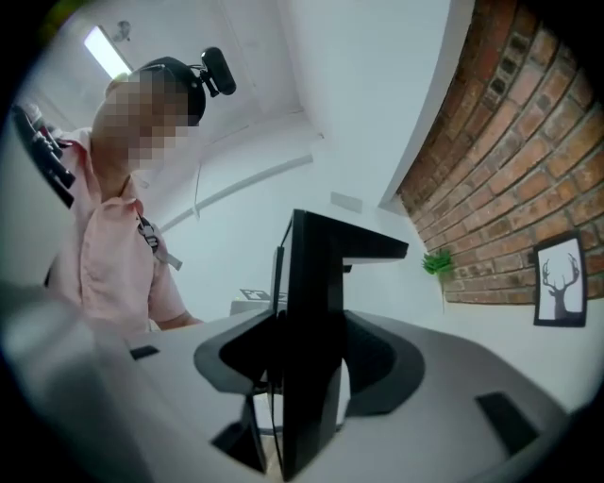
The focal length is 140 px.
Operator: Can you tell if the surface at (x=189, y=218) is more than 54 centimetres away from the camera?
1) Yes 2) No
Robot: 1) Yes
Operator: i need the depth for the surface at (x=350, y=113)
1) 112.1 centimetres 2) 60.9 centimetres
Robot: 2) 60.9 centimetres
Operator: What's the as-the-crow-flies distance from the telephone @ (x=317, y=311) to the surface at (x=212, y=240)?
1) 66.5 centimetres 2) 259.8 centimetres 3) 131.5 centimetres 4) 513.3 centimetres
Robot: 3) 131.5 centimetres
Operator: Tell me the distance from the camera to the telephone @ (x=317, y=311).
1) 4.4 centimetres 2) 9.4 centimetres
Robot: 2) 9.4 centimetres
